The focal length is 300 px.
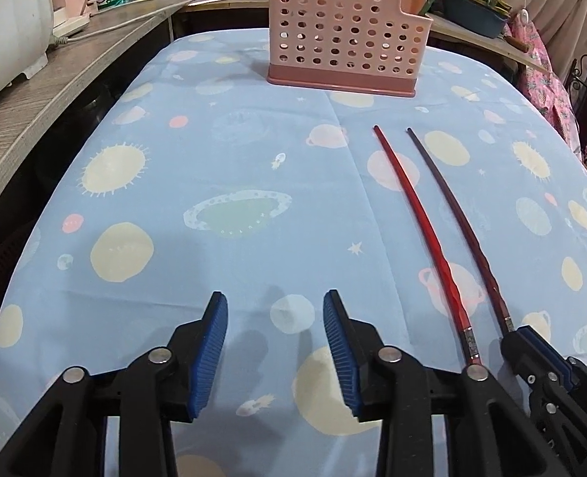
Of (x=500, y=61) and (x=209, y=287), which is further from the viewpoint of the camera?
(x=500, y=61)

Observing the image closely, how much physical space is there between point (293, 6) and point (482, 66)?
48.9 centimetres

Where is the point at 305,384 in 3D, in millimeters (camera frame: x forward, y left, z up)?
(142, -7, -75)

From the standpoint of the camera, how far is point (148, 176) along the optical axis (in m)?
0.219

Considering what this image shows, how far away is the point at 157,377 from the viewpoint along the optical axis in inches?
2.65

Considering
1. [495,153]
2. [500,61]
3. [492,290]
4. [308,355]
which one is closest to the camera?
[308,355]

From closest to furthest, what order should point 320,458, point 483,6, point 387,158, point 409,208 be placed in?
1. point 320,458
2. point 409,208
3. point 387,158
4. point 483,6

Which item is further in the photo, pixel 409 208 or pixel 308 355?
pixel 409 208

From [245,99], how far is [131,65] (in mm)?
337

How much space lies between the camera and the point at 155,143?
243 millimetres

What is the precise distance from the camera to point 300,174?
227 mm

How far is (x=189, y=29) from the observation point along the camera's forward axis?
23.09 inches

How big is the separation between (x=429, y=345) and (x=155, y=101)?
13.51 inches

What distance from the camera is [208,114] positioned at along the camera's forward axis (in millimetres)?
271

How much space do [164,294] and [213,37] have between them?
47.0 centimetres

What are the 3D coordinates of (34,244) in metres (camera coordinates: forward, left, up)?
(0.172, 0.202, -0.009)

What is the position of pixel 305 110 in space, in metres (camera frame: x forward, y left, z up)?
(0.282, -0.013, 0.128)

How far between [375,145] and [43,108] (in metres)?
0.303

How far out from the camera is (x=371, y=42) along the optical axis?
27.0cm

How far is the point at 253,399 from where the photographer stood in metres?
0.135

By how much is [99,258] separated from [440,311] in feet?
0.734

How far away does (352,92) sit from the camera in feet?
1.023

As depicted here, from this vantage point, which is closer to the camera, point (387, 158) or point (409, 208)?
point (409, 208)
